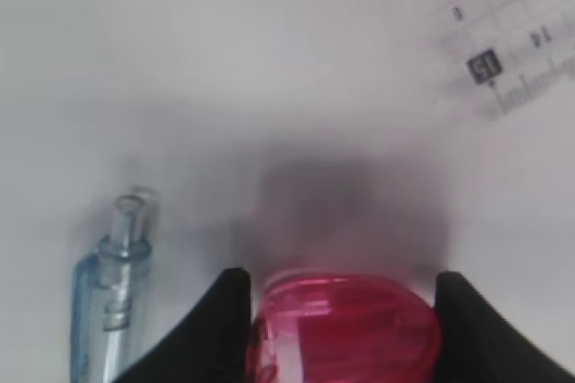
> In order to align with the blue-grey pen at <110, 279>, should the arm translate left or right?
Left
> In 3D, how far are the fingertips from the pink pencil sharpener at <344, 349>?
0.027m
